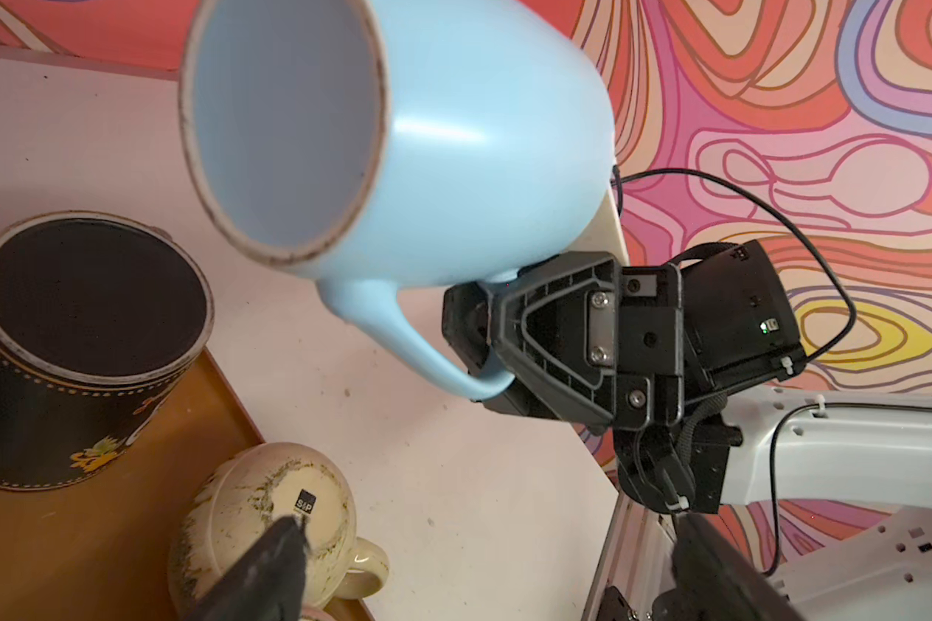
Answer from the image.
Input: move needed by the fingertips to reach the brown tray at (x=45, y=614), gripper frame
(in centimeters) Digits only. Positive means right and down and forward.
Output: (-22.6, 17.5, 9.3)
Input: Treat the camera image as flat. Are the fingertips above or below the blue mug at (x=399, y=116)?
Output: below
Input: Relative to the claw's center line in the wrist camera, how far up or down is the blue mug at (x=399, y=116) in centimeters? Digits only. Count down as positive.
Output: -6.8
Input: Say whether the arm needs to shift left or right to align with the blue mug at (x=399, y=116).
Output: left
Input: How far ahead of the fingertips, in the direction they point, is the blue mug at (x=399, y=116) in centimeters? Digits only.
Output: 3.9
